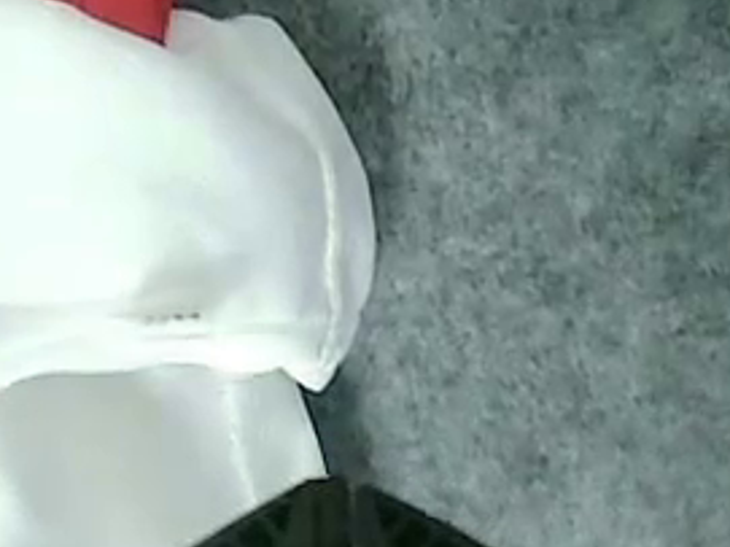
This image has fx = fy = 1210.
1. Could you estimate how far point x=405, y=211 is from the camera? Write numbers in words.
Twenty-four centimetres
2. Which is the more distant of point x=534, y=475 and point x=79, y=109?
Point x=534, y=475
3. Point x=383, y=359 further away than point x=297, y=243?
Yep
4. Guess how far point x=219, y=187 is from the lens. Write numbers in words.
Eighteen centimetres
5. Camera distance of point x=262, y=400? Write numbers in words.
Twenty-two centimetres
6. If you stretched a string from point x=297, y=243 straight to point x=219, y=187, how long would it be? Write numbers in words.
Two centimetres
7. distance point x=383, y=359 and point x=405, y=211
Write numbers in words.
Three centimetres
